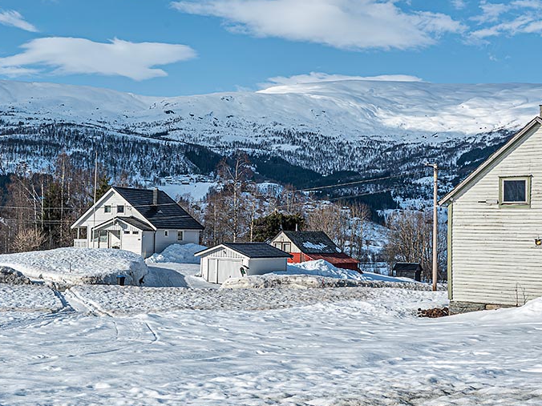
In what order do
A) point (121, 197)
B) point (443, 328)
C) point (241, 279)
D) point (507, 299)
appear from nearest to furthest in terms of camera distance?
1. point (443, 328)
2. point (507, 299)
3. point (241, 279)
4. point (121, 197)

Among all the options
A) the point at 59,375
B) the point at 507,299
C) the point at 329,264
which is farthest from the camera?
the point at 329,264

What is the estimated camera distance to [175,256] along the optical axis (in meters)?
54.7

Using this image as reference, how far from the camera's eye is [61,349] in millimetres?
12943

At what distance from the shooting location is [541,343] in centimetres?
1423

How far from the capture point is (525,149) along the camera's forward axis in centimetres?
2375

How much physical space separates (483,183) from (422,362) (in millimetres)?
14115

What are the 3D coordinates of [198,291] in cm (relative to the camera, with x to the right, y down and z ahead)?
(-369, 447, 3003)

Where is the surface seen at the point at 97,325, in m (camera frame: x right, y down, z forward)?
(-5.00, 3.54, 16.82)

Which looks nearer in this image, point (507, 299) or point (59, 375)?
point (59, 375)

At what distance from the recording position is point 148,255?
56.7 m

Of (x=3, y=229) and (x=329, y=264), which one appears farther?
(x=3, y=229)

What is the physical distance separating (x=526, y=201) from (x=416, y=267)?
126ft

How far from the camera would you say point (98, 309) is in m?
21.7

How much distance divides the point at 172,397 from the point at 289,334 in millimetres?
7711

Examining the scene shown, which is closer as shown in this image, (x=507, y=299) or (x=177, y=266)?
(x=507, y=299)

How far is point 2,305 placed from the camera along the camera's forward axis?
21508 millimetres

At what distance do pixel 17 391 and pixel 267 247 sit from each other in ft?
120

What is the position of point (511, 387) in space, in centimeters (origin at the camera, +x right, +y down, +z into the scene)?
(365, 282, 951)

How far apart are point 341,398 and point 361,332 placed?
27.4 ft

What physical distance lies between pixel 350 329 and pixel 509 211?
9772 mm

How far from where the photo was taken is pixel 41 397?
27.8 ft

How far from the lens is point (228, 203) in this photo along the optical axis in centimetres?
7751
